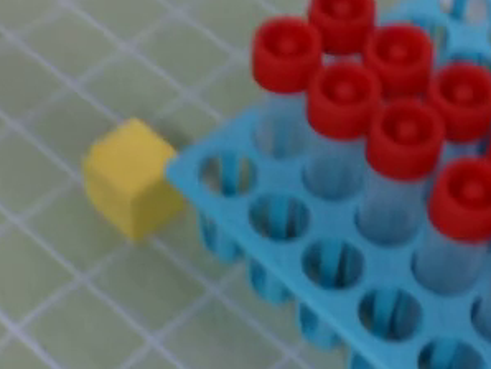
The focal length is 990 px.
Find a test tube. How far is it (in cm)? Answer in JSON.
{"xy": [406, 137], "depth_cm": 38.0}
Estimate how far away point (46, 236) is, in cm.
45.2
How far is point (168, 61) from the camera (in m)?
0.503
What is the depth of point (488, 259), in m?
0.382
